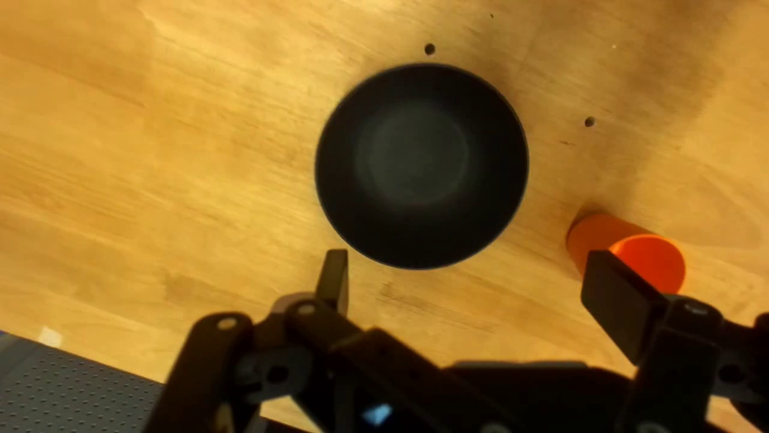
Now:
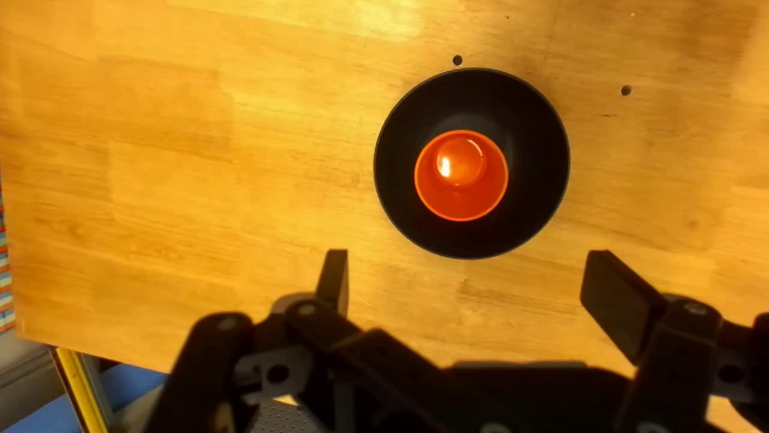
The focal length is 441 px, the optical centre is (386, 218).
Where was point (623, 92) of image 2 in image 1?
[586, 123]
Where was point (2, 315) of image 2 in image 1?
out of view
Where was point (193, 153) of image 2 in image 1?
[92, 83]
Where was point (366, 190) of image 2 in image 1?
[300, 169]
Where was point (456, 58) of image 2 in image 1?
[429, 46]
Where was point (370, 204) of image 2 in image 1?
[302, 186]
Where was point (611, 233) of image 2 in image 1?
[542, 259]
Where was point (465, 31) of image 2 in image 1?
[444, 19]
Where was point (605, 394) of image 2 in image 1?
on the gripper
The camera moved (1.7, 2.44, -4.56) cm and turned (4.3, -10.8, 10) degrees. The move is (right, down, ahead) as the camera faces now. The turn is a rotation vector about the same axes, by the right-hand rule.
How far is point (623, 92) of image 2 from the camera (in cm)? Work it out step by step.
Same point in image 1: (586, 123)
Lens distortion: small
Corrected for the turn = (586, 123) rotated by (-4.3, 10.8, -10) degrees = (672, 105)
Disparity in x = 672 - 623 = 49 px
Pixels from centre = 672 - 386 = 286 px
Depth = (focal length * move right - pixels from centre * move ahead) / disparity = (441 * 1.7 - 286 * (-4.56)) / 49 = (749.7 - (-1304.16)) / 49 = 2053.86 / 49 = 41.9 cm
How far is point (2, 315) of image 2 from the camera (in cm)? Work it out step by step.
Same point in image 1: out of view, so can't triangulate
Depth ≈ 60.2 cm
